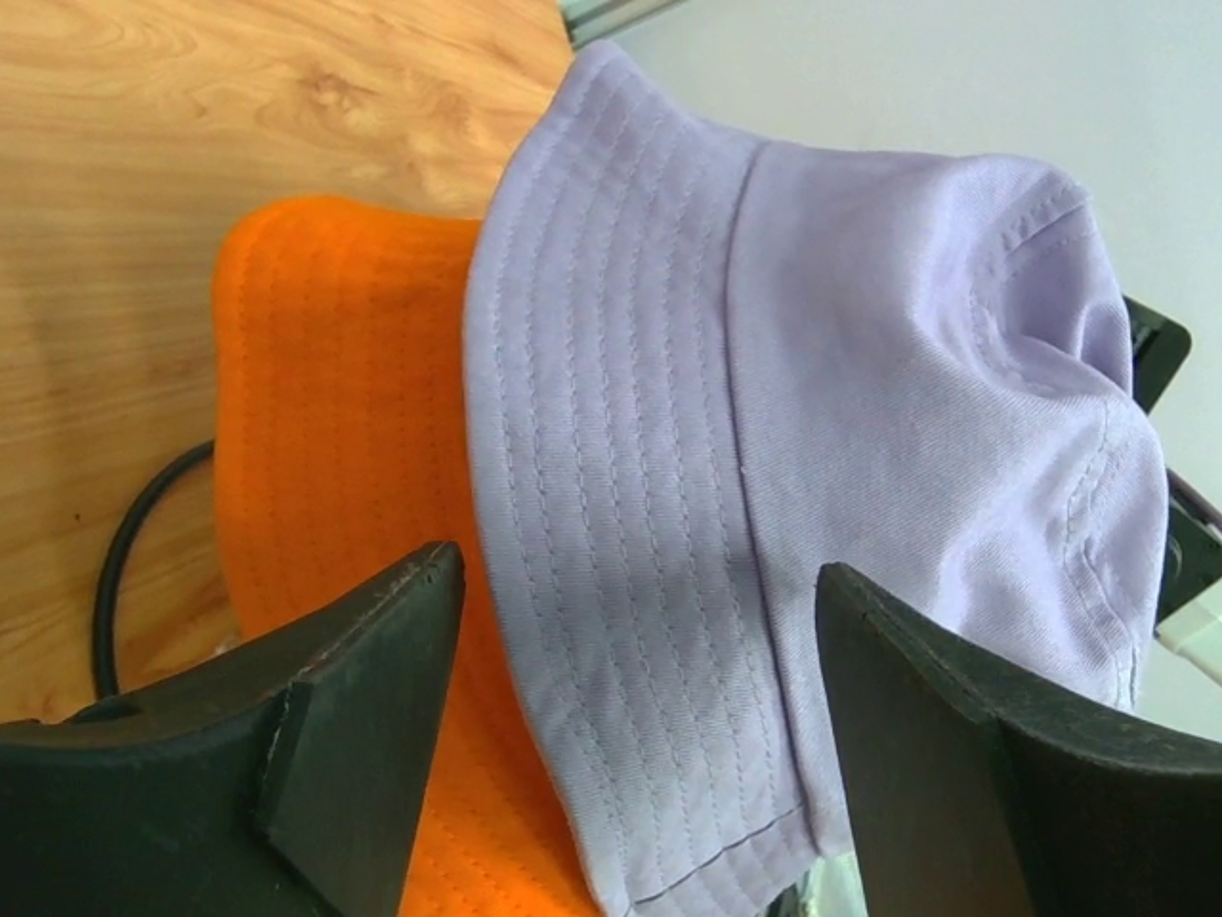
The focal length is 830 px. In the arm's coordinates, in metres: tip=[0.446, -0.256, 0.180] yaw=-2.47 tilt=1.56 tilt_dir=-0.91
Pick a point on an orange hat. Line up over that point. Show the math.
Orange hat: at (342, 276)
Spot straight below the gripper: (625, 572)
Gap right in the picture: about -0.045 m
Gap up in the picture: about 0.062 m
Picture right, in the arm's axes = (cos(yaw), sin(yaw)) = (cos(-2.47), sin(-2.47)) = (-0.783, -0.622)
Picture up, in the arm's axes = (-sin(yaw), cos(yaw)) = (0.622, -0.783)
Move = gap right * picture right + gap up * picture up = -0.045 * (-0.783, -0.622) + 0.062 * (0.622, -0.783) = (0.074, -0.021) m
Goal = tip + move = (0.446, -0.256) + (0.074, -0.021) = (0.520, -0.277) m
Distance to move = sqrt(0.074^2 + (-0.021)^2) = 0.077 m
Lined up already (within 0.02 m)? 0.077 >= 0.02, so no
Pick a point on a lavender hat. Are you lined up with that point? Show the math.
Lavender hat: at (797, 352)
Spot straight below the gripper: (625, 572)
Gap right in the picture: about 0.002 m
Gap up in the picture: about 0.042 m
Picture right, in the arm's axes = (cos(yaw), sin(yaw)) = (cos(-2.47), sin(-2.47)) = (-0.783, -0.622)
Picture up, in the arm's axes = (-sin(yaw), cos(yaw)) = (0.622, -0.783)
Move = gap right * picture right + gap up * picture up = 0.002 * (-0.783, -0.622) + 0.042 * (0.622, -0.783) = (0.025, -0.034) m
Goal = tip + move = (0.446, -0.256) + (0.025, -0.034) = (0.471, -0.290) m
Distance to move = sqrt(0.025^2 + (-0.034)^2) = 0.042 m
Lined up (within 0.02 m)? 0.042 >= 0.02, so no
